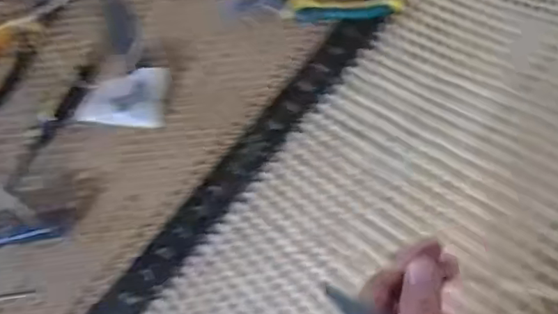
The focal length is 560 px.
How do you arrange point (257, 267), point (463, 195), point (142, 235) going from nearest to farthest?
point (463, 195) < point (257, 267) < point (142, 235)

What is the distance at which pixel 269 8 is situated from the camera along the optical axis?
587mm

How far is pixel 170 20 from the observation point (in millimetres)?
595

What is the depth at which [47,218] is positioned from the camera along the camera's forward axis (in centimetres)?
57.8

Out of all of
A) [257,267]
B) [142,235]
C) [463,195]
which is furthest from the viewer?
[142,235]

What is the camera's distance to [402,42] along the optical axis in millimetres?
551

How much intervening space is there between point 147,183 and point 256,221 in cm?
11.5

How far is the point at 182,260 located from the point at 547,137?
0.349 m

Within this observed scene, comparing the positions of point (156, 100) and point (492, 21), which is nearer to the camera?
point (492, 21)

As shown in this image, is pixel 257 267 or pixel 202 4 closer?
pixel 257 267

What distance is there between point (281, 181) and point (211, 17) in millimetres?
186

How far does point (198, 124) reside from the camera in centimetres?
58.1

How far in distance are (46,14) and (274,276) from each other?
0.353m

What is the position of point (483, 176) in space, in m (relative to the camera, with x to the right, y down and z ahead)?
(0.170, 0.016, 0.443)

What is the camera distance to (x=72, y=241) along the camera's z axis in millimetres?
579

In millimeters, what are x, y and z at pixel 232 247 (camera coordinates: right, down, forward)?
(-39, 83, 536)

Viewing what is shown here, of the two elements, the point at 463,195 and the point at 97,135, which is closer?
the point at 463,195

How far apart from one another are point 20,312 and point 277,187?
26.3 cm

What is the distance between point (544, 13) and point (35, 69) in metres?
0.503

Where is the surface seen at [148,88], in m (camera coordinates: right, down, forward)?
(-0.122, -0.067, 0.577)

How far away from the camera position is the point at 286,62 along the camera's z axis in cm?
58.3

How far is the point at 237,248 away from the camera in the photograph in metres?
0.533

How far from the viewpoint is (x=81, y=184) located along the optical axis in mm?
580
